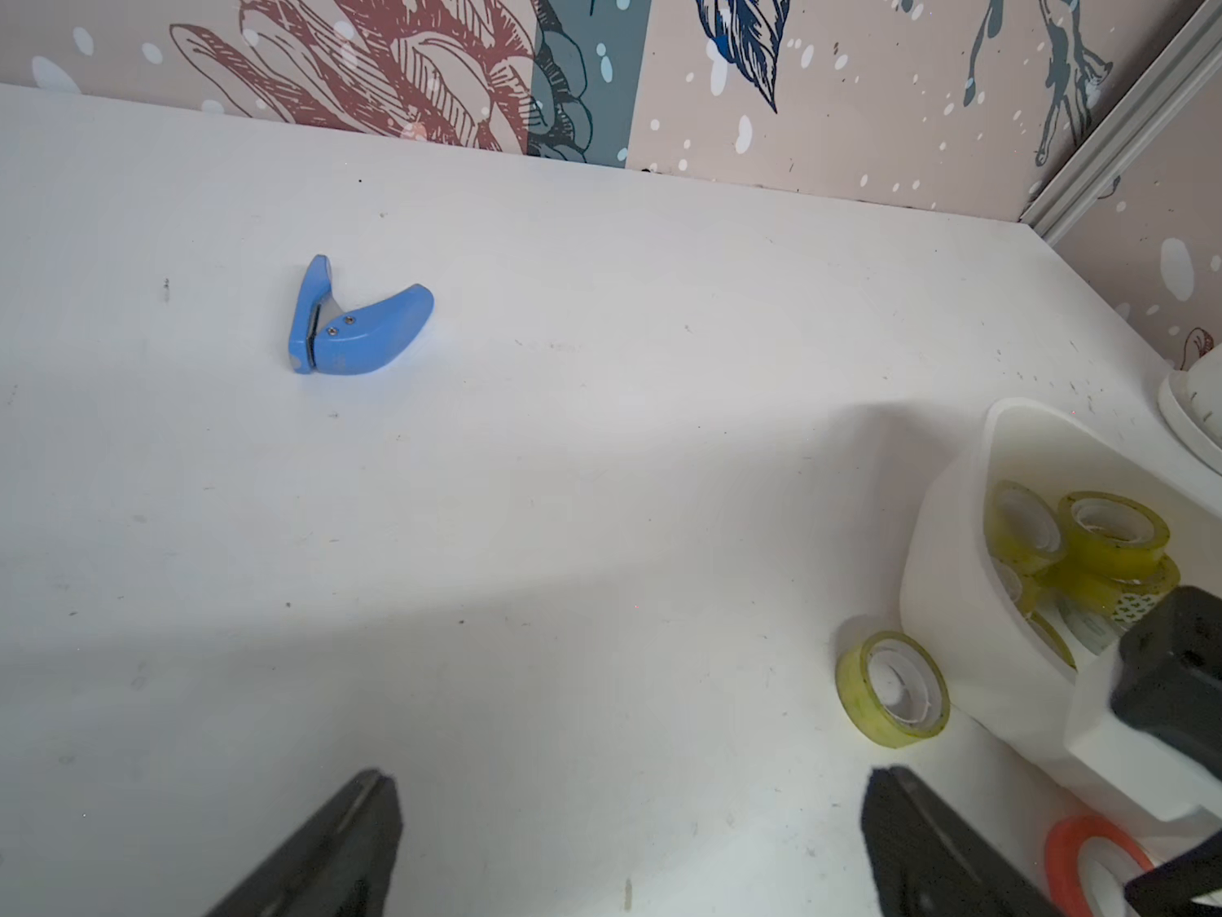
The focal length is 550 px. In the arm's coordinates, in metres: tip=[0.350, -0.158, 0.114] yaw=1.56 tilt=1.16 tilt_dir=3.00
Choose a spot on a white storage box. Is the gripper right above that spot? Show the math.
White storage box: at (955, 577)
Going straight down, the gripper lands at: (537, 857)
Offset right in the image ≈ 0.161 m
Offset up in the image ≈ 0.095 m
Image right, in the arm's axes = (cos(yaw), sin(yaw)) = (cos(1.56), sin(1.56)) = (0.011, 1.000)
Image up, in the arm's axes = (-sin(yaw), cos(yaw)) = (-1.000, 0.011)
Move = offset right * image right + offset up * image up = 0.161 * (0.011, 1.000) + 0.095 * (-1.000, 0.011) = (-0.093, 0.162) m
Target = tip + move = (0.350, -0.158) + (-0.093, 0.162) = (0.257, 0.004) m
Length of the move = sqrt((-0.093)^2 + 0.162^2) = 0.187 m
Lined up (within 0.02 m)? 0.187 >= 0.02, so no
